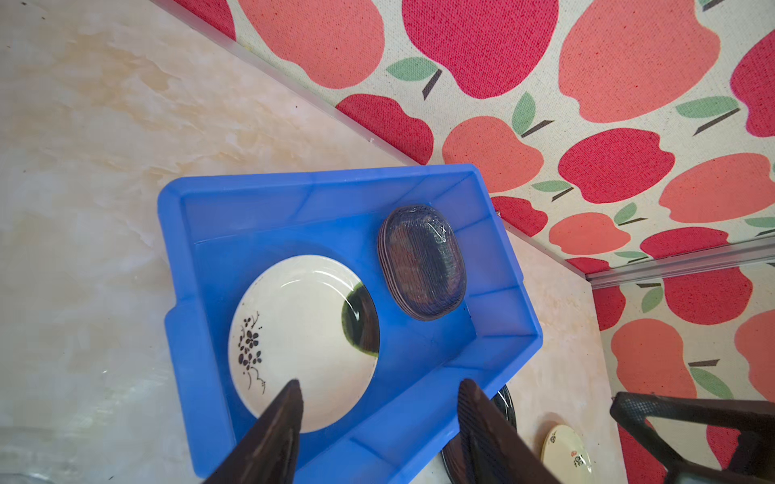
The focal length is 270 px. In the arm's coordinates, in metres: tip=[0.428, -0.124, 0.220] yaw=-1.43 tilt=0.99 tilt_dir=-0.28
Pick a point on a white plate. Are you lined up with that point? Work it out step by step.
White plate: pixel (305, 303)
Spot straight below the gripper: (265, 374)
Offset right in the picture ≈ 0.030 m
Offset up in the picture ≈ 0.062 m
Picture right, in the arm's axes = (cos(yaw), sin(yaw)) = (cos(-1.43), sin(-1.43)) = (0.140, -0.990)
Picture up, in the arm's axes = (-sin(yaw), cos(yaw)) = (0.990, 0.140)
Move = offset right × picture right + offset up × picture up = 0.030 × (0.140, -0.990) + 0.062 × (0.990, 0.140) = (0.066, -0.021) m
Target = tip + move = (0.428, -0.124) + (0.066, -0.021) = (0.494, -0.145) m
Length of the move = √(0.066² + (-0.021)²) = 0.069 m
Lined up (within 0.02 m)? 0.069 ≥ 0.02, so no
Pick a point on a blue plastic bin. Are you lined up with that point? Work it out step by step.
Blue plastic bin: pixel (235, 222)
Spot straight below the gripper: (265, 374)
Offset right in the picture ≈ -0.049 m
Offset up in the picture ≈ 0.118 m
Picture right, in the arm's axes = (cos(yaw), sin(yaw)) = (cos(-1.43), sin(-1.43)) = (0.140, -0.990)
Picture up, in the arm's axes = (-sin(yaw), cos(yaw)) = (0.990, 0.140)
Move = offset right × picture right + offset up × picture up = -0.049 × (0.140, -0.990) + 0.118 × (0.990, 0.140) = (0.110, 0.065) m
Target = tip + move = (0.428, -0.124) + (0.110, 0.065) = (0.538, -0.059) m
Length of the move = √(0.110² + 0.065²) = 0.128 m
Lined up (within 0.02 m)? 0.128 ≥ 0.02, so no
